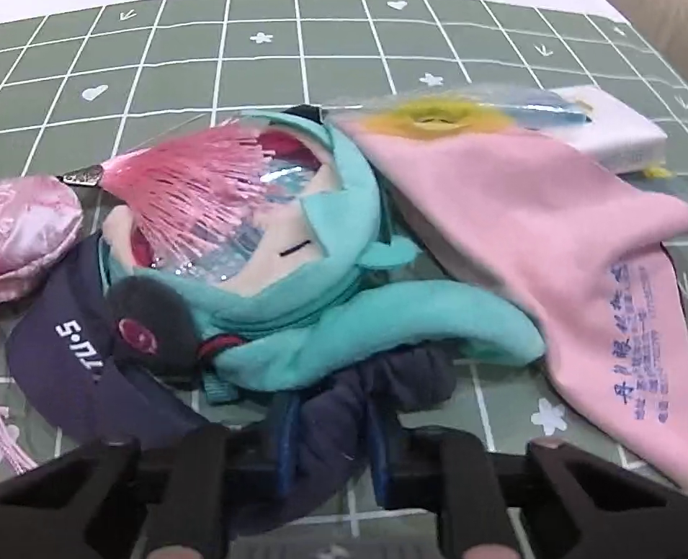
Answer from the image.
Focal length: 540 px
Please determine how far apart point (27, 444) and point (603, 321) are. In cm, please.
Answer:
19.8 cm.
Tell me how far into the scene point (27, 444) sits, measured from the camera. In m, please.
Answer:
0.147 m.
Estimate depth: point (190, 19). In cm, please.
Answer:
30.8 cm.
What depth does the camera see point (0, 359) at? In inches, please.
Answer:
6.4 in.
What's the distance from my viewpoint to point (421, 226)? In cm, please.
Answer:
18.2 cm.
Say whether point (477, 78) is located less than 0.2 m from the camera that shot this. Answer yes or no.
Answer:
No.
